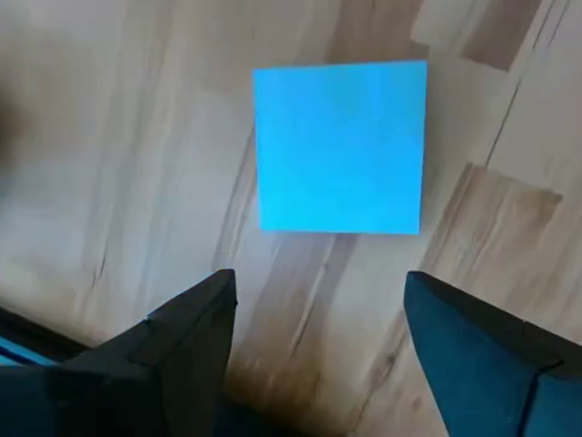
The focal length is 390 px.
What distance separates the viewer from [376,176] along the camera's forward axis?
17.2 cm

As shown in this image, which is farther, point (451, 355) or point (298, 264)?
point (298, 264)

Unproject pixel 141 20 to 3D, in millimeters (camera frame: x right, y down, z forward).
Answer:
(-70, -93, 184)

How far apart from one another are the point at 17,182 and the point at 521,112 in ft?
0.849

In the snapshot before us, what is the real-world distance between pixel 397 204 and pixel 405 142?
2.7cm

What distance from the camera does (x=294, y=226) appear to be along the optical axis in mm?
185

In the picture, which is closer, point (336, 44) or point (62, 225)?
point (336, 44)

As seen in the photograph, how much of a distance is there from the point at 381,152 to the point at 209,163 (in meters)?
0.084

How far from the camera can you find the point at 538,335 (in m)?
0.069

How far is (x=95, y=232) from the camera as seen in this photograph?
21.9cm

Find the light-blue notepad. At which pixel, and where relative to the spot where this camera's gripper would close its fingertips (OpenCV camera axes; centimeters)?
[341,147], offset (1.1, -5.1, 6.2)

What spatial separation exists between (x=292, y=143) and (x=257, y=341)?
0.111m

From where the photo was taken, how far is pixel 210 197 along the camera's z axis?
0.200 metres

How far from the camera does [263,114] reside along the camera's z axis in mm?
175

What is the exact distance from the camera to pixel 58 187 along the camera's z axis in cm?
21.6

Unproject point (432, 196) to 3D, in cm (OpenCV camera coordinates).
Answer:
(6.4, -1.0, 17.8)

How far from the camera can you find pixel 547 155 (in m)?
0.164

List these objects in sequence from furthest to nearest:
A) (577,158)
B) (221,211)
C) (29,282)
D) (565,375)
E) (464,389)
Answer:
1. (29,282)
2. (221,211)
3. (577,158)
4. (464,389)
5. (565,375)
